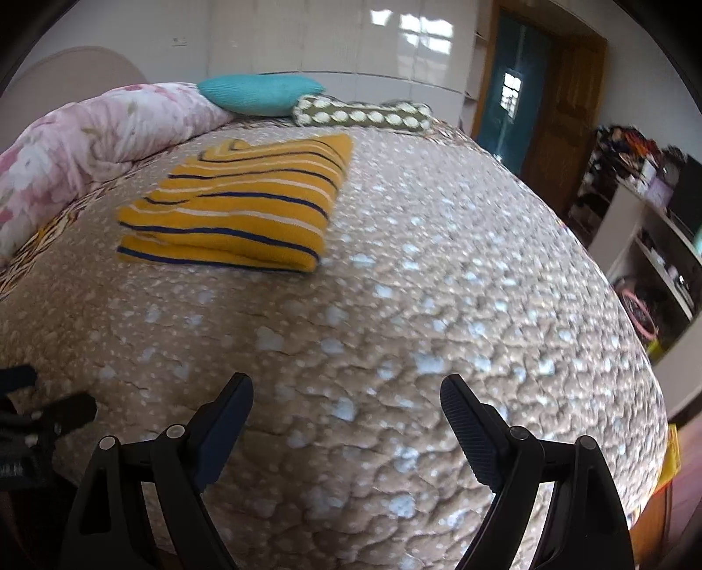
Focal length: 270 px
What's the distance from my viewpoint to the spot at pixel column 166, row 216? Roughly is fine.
19 centimetres
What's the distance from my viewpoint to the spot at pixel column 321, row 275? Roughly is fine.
21 centimetres
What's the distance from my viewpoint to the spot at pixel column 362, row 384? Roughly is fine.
15 centimetres
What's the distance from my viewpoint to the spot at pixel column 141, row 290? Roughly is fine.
18 centimetres
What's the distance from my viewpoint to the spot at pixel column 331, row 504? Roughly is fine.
10 centimetres
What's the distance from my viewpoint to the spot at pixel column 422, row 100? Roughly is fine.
164 centimetres
